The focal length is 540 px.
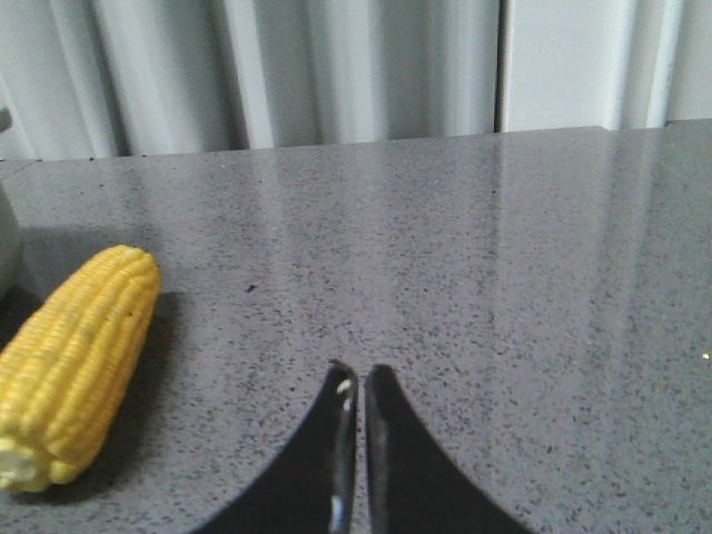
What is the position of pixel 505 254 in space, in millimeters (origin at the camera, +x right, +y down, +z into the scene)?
(99, -1, 373)

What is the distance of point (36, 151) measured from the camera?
0.643 metres

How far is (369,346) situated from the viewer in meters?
0.287

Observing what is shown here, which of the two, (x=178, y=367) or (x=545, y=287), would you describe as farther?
(x=545, y=287)

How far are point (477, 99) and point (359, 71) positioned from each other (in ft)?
0.474

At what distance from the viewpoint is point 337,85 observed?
646mm

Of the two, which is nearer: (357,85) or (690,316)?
(690,316)

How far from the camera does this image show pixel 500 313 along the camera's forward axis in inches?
12.12

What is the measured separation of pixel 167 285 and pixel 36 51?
0.405 metres

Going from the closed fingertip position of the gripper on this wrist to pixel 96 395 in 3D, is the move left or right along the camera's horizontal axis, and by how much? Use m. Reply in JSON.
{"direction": "left", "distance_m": 0.106}

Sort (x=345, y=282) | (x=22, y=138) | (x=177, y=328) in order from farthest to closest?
(x=22, y=138) > (x=345, y=282) > (x=177, y=328)

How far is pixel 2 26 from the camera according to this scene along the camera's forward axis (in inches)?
23.04

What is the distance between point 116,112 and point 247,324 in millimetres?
438

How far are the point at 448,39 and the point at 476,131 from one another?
0.113 meters

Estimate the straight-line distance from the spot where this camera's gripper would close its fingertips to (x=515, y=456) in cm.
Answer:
12.5

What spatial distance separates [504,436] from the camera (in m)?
0.226

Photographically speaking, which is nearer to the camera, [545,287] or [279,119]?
[545,287]

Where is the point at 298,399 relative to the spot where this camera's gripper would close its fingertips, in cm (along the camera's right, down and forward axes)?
(-2.9, 3.5, 13.6)

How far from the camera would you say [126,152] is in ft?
2.164

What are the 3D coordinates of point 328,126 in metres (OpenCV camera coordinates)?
(-0.039, -0.158, 0.667)

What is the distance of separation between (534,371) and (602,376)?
1.18 inches

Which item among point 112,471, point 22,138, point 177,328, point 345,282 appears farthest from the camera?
point 22,138

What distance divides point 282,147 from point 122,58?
19.6 cm

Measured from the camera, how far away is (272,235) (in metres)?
0.427

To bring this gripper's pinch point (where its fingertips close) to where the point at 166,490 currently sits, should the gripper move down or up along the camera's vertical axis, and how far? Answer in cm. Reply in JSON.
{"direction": "down", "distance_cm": 5.9}

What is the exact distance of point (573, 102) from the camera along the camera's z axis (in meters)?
0.647

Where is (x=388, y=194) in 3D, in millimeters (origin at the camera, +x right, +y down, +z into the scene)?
(26, -56, 497)
